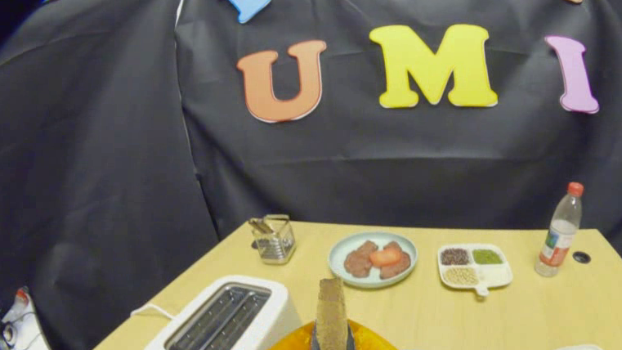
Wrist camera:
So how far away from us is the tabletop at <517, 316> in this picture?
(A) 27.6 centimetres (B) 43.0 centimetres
(A)
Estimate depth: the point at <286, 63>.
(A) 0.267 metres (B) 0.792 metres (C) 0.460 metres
(B)
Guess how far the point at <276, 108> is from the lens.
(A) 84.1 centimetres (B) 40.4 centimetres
(A)
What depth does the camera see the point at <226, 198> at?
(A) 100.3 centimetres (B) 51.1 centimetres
(A)
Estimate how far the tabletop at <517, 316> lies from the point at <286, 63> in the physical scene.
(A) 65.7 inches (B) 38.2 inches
(B)
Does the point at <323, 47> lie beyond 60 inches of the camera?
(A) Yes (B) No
(B)
